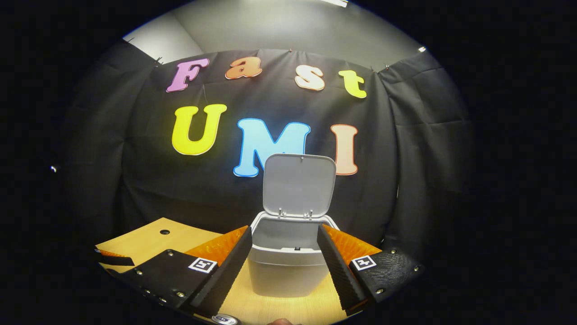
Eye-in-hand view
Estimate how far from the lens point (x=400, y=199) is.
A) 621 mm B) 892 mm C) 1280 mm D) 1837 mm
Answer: A
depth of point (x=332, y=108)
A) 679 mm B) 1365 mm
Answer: A
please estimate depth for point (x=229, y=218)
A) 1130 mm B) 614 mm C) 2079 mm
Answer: B
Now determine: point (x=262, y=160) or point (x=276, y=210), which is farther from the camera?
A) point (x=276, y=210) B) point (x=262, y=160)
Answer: B
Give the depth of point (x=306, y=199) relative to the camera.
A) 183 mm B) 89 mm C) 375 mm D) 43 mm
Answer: C
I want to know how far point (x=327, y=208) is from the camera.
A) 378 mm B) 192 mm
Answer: A
